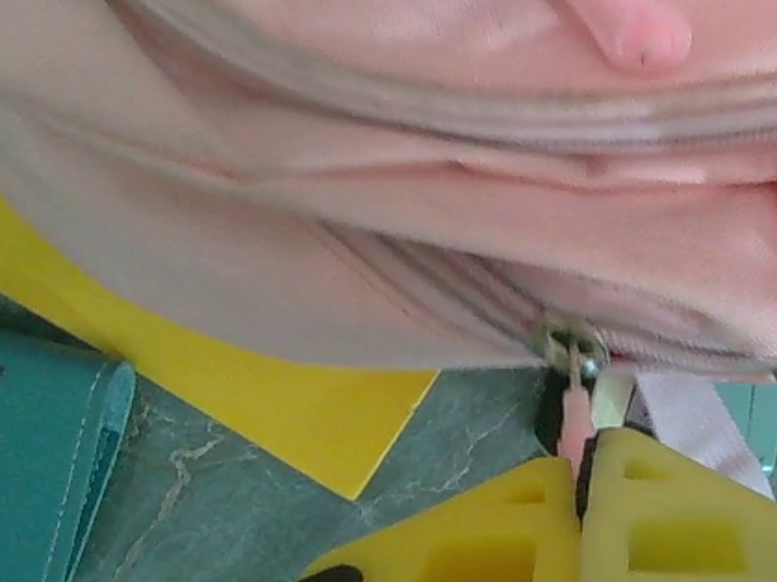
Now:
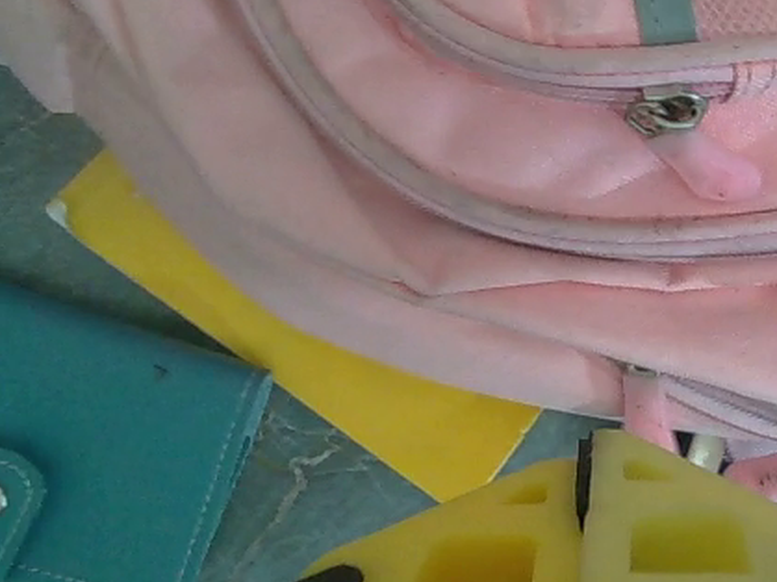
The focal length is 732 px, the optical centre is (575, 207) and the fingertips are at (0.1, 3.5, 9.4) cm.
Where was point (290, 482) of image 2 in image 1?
[172, 477]
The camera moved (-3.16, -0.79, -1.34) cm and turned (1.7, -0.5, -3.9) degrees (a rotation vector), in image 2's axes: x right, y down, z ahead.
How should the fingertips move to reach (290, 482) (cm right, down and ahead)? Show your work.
Match in image 1: (172, 477)
Lens distortion: small
Without the rotation = (172, 477) rotated by (-1.7, 0.5, 3.9) degrees = (158, 472)
Shift in x = 158 - 290 = -132 px
Pixels from centre = 158 - 575 = -417 px
Depth = (focal length * move right - pixels from centre * move ahead) / shift = (732 * (-3.16) - (-417) * (-1.34)) / (-132) = (-2313.12 - 558.78) / (-132) = -2871.9 / (-132) = 21.8 cm
Right of the camera = (x - centre x) * depth / focal length = (290 - 575) * 21.8 / 732 = -8.5 cm
Down from the camera = (y - centre y) * depth / focal length = (482 - 207) * 21.8 / 732 = 8.2 cm
From the fingertips = (right, down, depth) - fingertips = (-8.5, 8.2, 21.8) - (0.1, 3.5, 9.4) = (-8.6, 4.7, 12.4) cm
Would the fingertips close on that exact spot? no
